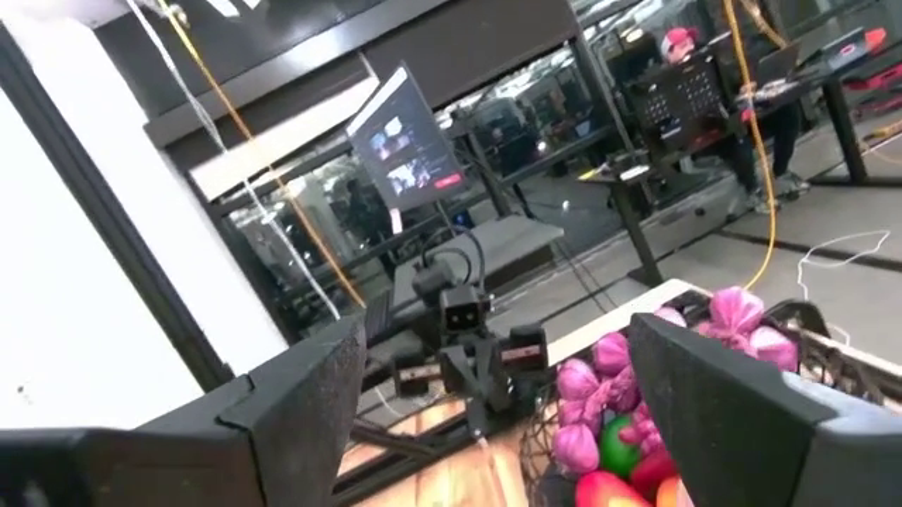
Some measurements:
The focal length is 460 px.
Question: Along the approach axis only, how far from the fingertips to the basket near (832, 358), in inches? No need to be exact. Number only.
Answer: 10

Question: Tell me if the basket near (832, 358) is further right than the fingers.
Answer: Yes.

